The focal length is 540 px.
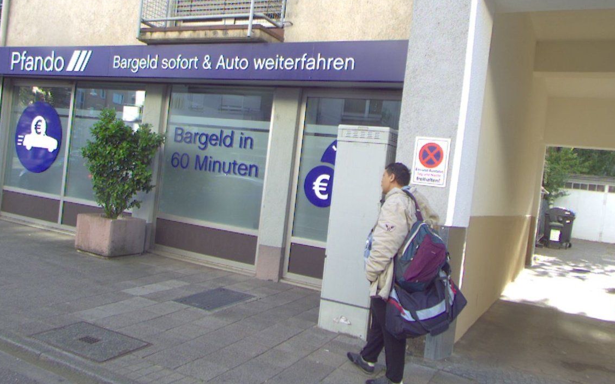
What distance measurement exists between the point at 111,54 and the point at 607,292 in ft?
32.2

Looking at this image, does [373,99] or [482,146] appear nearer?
[482,146]

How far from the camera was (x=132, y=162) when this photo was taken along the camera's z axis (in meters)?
7.31

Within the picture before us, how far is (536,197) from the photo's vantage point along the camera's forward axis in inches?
548

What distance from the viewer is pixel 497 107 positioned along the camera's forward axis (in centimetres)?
607

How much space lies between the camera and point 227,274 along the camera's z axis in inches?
279

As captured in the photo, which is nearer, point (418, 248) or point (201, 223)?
point (418, 248)

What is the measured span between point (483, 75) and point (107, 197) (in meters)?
5.06

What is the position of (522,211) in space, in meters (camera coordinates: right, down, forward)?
(4.03, 0.34, 10.28)

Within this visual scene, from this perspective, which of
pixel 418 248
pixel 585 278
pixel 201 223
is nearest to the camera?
pixel 418 248

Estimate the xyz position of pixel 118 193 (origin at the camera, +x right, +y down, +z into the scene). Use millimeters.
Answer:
(-2558, 15, 7164)

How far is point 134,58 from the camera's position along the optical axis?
7.44 metres

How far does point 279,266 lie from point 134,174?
7.58 ft

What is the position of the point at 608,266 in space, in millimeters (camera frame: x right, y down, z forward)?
(8965, 2140, 16372)

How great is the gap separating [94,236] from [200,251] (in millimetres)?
1437

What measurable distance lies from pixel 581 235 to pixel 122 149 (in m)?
25.7

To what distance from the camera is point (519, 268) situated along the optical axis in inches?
440

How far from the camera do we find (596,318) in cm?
760

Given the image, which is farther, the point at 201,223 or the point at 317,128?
the point at 201,223

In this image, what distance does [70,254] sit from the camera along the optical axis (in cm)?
718

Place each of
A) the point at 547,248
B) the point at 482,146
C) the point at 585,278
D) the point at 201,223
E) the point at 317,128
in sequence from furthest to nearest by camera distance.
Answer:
the point at 547,248 → the point at 585,278 → the point at 201,223 → the point at 317,128 → the point at 482,146

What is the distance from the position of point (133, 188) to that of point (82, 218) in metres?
0.78

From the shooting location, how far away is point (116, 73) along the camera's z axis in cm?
760
